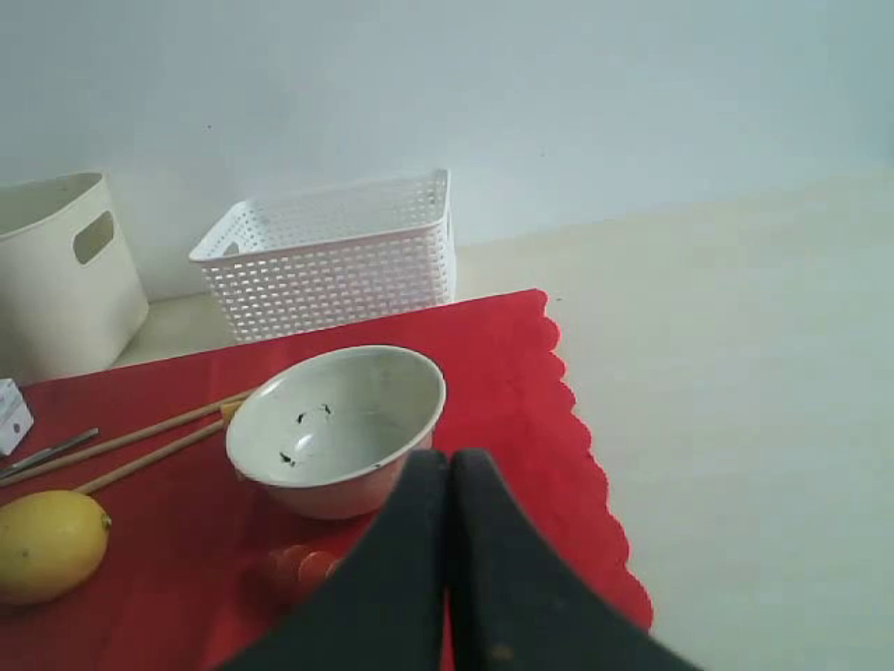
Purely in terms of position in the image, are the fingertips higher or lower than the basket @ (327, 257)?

lower

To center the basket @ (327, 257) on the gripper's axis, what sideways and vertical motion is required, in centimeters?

8.9 cm to the left / 7.9 cm down

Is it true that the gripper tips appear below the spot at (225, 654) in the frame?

no

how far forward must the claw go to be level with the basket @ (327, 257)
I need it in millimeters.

425 mm

